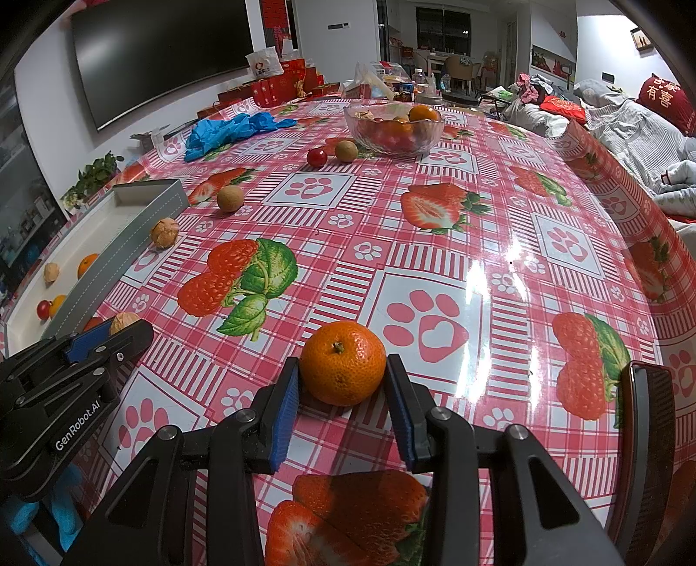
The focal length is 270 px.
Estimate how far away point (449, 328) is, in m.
0.138
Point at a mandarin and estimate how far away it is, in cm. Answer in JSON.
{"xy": [344, 358], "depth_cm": 10.3}
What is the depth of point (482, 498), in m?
0.082
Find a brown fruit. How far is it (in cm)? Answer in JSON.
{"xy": [230, 197], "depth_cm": 22.0}
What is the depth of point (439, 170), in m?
0.254
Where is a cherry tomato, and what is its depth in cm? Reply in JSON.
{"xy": [317, 158], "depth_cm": 26.3}
